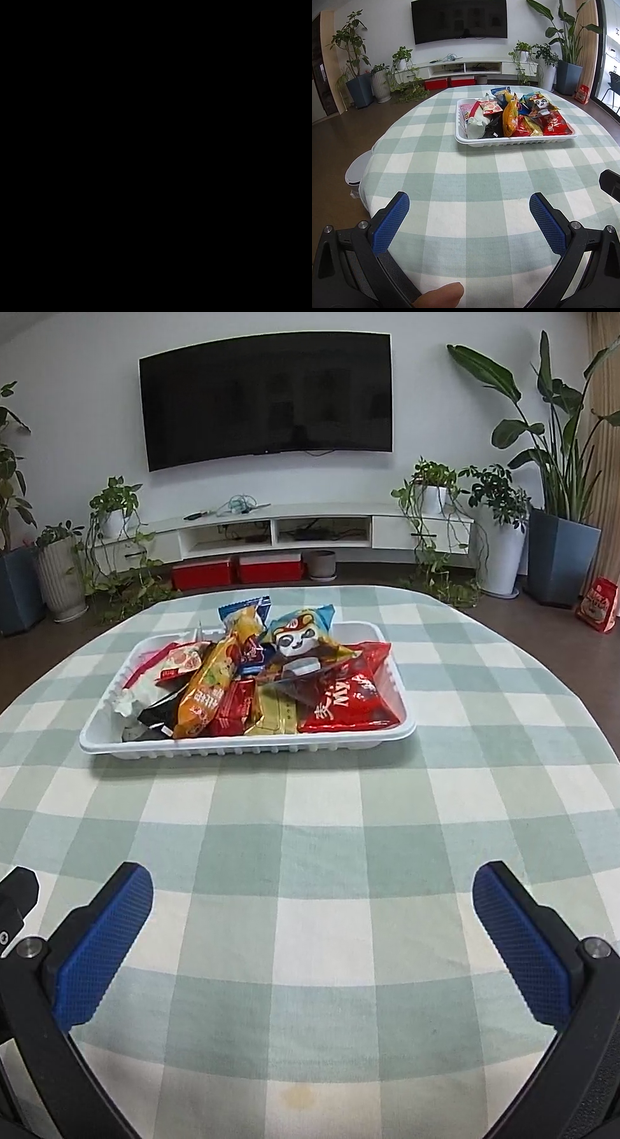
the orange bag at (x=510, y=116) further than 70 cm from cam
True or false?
False

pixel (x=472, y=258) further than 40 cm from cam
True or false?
False

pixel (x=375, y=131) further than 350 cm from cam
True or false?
False

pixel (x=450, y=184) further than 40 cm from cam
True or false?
False

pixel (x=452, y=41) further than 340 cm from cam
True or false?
False

